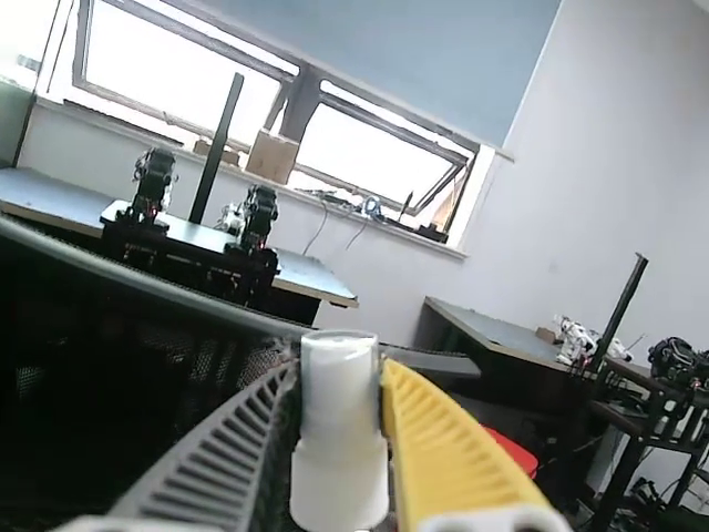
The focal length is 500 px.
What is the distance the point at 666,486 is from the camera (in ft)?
8.777

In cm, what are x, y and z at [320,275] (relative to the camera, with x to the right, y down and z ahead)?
(-13.0, 2.8, 186.8)

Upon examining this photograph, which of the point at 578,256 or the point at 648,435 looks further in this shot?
the point at 578,256

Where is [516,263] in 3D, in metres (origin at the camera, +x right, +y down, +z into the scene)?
(0.837, -0.025, 2.603)

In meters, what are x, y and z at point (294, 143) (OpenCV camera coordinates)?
(-0.258, -0.523, 2.103)

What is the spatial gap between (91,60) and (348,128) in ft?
3.588

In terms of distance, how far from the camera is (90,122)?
6.080 ft

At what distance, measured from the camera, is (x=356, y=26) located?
2.090 metres

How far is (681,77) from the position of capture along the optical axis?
104.59 inches

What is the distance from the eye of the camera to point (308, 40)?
80.87 inches

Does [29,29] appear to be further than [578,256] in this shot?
No

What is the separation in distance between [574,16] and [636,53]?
431 millimetres

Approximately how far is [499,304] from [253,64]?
165.7 centimetres

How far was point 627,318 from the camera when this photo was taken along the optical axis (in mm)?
2813

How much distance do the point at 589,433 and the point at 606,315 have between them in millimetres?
754

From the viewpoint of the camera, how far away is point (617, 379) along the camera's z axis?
2.175 metres

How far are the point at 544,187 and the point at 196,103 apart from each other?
1.724 meters

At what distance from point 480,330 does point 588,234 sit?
104.1cm

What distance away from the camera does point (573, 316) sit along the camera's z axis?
2.778m

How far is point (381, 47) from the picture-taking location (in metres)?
2.141
